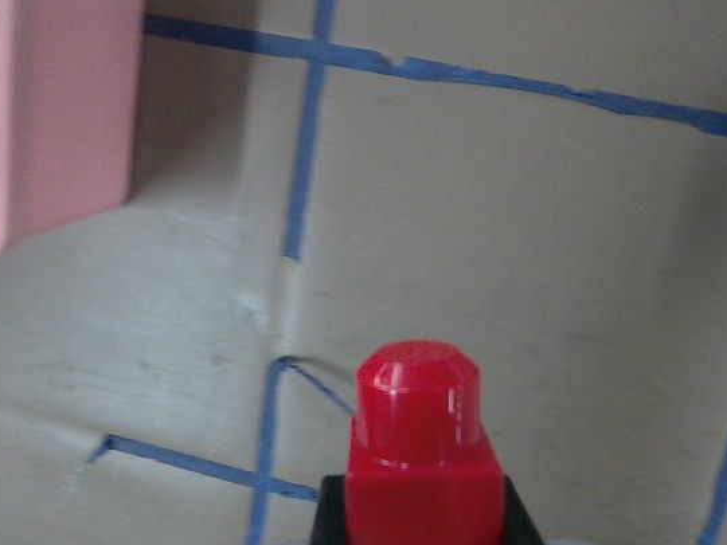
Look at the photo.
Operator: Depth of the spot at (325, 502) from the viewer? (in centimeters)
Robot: 14.0 centimeters
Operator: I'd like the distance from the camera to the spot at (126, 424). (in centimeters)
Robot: 37.1 centimeters
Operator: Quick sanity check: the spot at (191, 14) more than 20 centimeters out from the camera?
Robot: yes
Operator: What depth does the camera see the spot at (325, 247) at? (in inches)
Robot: 12.8 inches
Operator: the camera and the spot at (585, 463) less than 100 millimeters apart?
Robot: no
